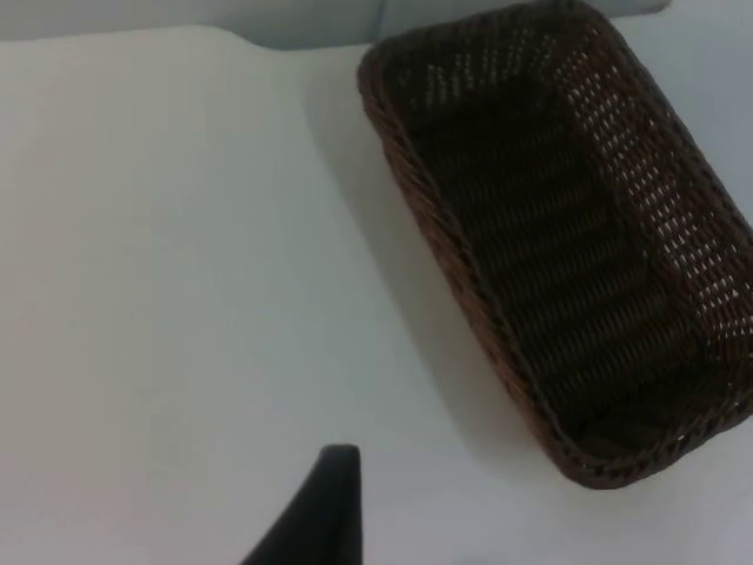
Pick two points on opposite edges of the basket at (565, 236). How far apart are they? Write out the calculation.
True size ≈ 19.0 cm
Edges: (452, 293), (703, 156)
Apparent size = √((703 - 452)² + (293 - 156)²) = 286 px
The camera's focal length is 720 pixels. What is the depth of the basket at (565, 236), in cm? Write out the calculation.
Distance = focal length · true size / apparent size = 720 · 19.0 / 286 = 47.8 cm
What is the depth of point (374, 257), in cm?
46.1
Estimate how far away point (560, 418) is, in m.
0.435
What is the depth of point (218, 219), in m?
0.445
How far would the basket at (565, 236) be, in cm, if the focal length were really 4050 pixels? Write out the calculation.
Distance = focal length · true size / apparent size = 4050 · 19.0 / 286 = 269.1 cm
